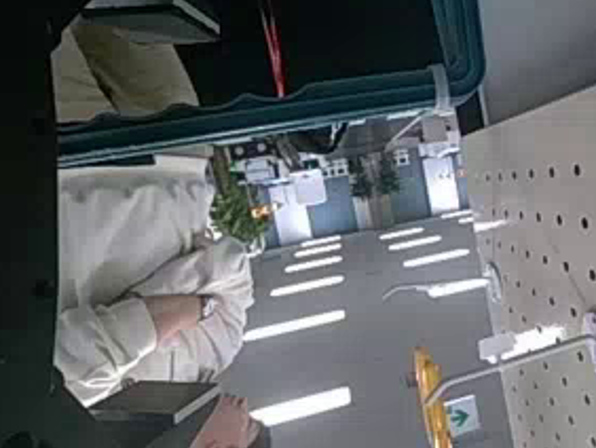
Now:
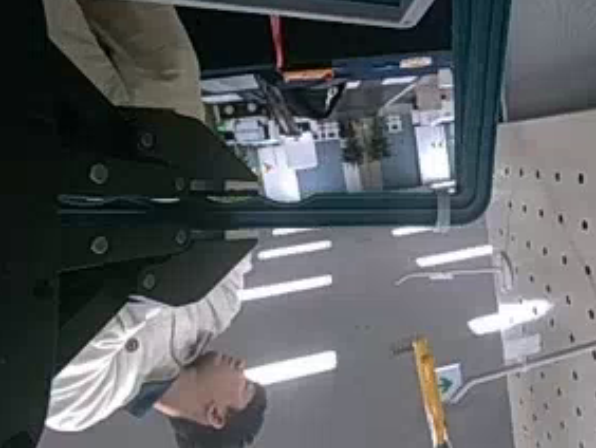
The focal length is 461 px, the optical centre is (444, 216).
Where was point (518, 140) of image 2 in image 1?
[497, 144]
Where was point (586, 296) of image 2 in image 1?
[568, 294]
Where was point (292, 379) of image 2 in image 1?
[306, 417]
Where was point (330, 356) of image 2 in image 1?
[344, 391]
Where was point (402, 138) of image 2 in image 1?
[410, 171]
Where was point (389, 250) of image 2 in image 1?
[398, 280]
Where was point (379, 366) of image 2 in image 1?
[393, 400]
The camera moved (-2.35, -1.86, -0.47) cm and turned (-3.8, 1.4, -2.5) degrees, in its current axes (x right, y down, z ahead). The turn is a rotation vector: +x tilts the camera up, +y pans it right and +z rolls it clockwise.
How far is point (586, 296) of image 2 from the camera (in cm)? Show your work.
In image 1: (568, 294)
Lens distortion: small
Corrected for the turn = (568, 294) rotated by (3.8, -1.4, 2.5) degrees = (552, 267)
Disparity in x = 552 - 586 = -34 px
Pixels from centre = 552 - 444 = 108 px
Depth = (focal length · move right - pixels from centre · move ahead) / disparity = (461 · (-2.35) - 108 · (-0.47)) / (-34) = (-1083.35 - (-50.76)) / (-34) = -1032.59 / (-34) = 30.4 cm
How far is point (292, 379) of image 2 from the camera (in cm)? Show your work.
In image 1: (306, 417)
Lens distortion: small
Corrected for the turn = (306, 417) rotated by (3.8, -1.4, 2.5) degrees = (290, 377)
Disparity in x = 290 - 292 = -2 px, too small to triangulate
Depth by eye ≈ 338.3 cm
